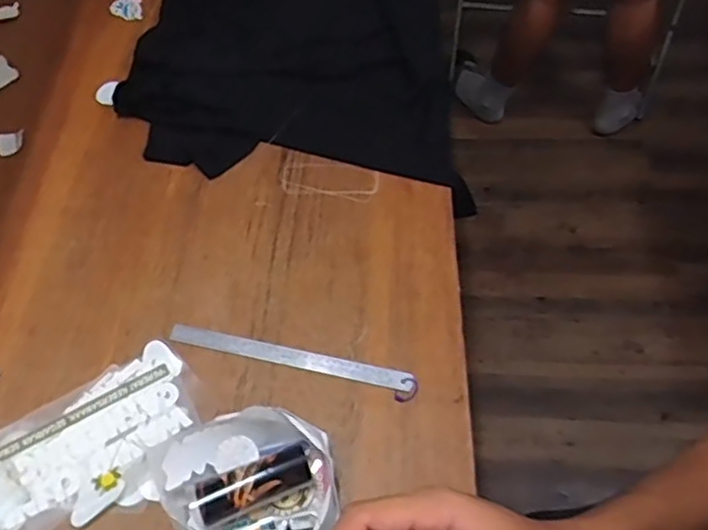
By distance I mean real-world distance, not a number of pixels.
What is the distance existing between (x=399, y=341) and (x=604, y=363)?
106.4 centimetres

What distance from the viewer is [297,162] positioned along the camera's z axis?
42.25 inches

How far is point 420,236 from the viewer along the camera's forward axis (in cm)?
99.2

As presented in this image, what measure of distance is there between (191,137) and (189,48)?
0.182 m

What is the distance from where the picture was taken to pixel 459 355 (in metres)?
0.889

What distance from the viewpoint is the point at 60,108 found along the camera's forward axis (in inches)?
44.91

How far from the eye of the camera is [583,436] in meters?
1.672

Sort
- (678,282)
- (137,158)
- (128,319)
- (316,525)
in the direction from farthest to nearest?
(678,282) → (137,158) → (128,319) → (316,525)

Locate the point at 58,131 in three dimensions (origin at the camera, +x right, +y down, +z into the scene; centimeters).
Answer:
(-50.9, -23.1, 111.6)

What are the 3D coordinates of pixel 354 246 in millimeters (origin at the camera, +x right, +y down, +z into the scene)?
(-1, -27, 995)

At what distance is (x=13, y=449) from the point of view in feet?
2.698

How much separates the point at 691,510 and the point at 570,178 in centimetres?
182.5

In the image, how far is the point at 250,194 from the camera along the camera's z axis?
1038mm

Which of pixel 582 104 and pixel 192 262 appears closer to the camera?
pixel 192 262

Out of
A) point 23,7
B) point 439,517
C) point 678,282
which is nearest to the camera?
point 439,517

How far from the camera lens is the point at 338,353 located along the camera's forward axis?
0.902 m

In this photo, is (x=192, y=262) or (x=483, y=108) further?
(x=483, y=108)

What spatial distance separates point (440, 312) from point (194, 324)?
1.120ft

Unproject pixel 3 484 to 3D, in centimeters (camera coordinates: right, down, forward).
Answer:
(-43.1, 27.0, 79.6)

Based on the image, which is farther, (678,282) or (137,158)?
(678,282)

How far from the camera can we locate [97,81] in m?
1.167

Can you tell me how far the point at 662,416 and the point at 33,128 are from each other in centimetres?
157.5

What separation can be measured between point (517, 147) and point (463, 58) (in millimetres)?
357
